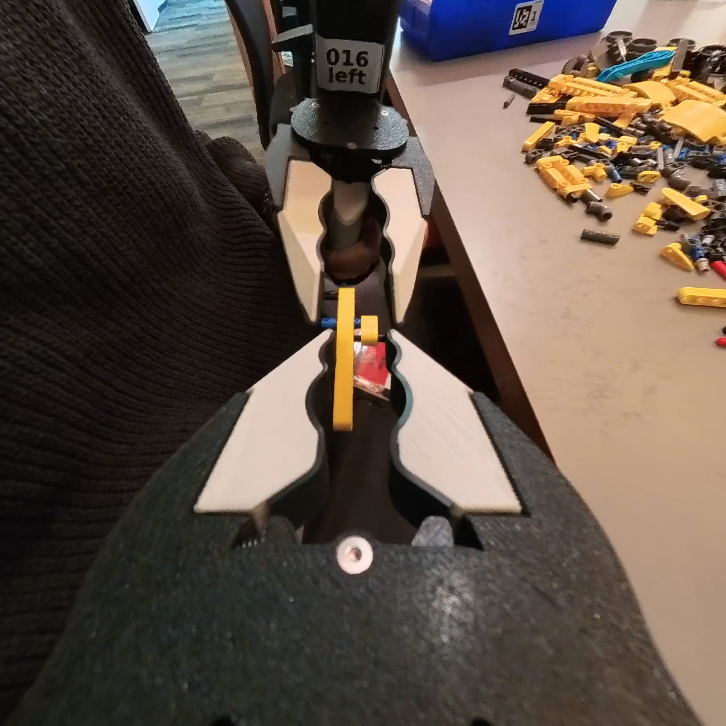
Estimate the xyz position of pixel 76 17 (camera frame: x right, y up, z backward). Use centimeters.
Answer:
(-13.8, 16.7, -14.7)

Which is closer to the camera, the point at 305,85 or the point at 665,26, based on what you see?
the point at 665,26

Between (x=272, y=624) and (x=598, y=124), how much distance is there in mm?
458

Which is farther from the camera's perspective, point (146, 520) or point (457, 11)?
point (457, 11)

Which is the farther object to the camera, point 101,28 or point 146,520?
point 101,28

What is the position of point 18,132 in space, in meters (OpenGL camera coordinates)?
(-0.124, 0.083, -0.110)

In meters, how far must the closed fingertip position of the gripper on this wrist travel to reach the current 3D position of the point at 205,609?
0.121

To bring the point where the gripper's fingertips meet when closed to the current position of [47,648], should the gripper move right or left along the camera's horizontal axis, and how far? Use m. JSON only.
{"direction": "left", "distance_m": 0.107}

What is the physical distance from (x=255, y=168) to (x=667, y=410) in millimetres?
350

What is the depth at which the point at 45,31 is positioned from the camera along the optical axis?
0.123 meters

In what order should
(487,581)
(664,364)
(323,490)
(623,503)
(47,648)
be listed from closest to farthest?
(487,581) → (323,490) → (47,648) → (623,503) → (664,364)

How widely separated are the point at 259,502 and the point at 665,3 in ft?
3.005

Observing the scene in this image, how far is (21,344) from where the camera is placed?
0.106m

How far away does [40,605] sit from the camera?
10.6 centimetres

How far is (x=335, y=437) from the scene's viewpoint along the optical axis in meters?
0.276

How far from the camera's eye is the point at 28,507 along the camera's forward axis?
0.354 feet

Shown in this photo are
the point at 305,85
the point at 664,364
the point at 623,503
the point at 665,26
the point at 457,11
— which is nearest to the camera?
the point at 623,503

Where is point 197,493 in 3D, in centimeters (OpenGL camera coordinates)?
(-3.6, -2.8, -6.6)

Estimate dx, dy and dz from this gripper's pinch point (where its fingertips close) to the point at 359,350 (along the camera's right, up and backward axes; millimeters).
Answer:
(-4, -1, -172)

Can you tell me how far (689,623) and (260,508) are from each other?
6.90 inches

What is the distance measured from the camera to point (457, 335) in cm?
31.0

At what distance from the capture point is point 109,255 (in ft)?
0.464

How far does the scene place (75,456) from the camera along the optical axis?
0.122m

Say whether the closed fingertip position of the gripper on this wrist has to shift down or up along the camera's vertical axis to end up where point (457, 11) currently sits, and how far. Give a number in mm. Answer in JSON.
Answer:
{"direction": "up", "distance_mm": 449}

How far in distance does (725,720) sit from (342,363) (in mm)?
187

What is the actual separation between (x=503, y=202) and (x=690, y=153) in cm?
17.4

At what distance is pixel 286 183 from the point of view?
0.546 feet
